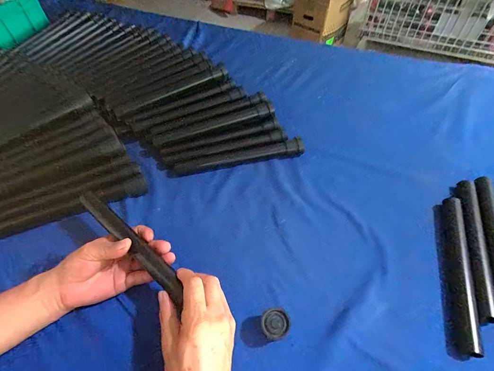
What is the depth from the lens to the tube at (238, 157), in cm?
51.9
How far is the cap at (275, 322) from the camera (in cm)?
33.4
